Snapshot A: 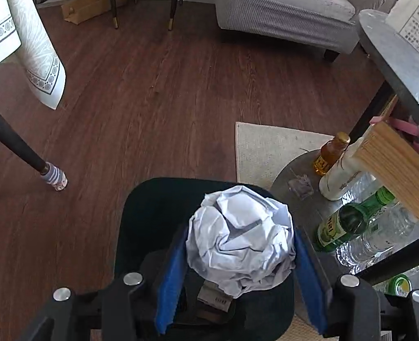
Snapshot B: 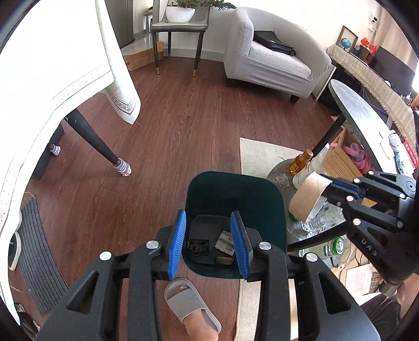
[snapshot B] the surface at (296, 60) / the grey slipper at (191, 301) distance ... 1.446 m
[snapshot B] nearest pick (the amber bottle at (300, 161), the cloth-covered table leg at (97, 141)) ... The cloth-covered table leg
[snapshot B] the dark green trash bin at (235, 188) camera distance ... 0.409 m
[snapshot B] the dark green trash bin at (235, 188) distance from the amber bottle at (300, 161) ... 0.291 m
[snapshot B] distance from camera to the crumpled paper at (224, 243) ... 0.521 m
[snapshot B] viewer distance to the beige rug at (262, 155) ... 0.766 m
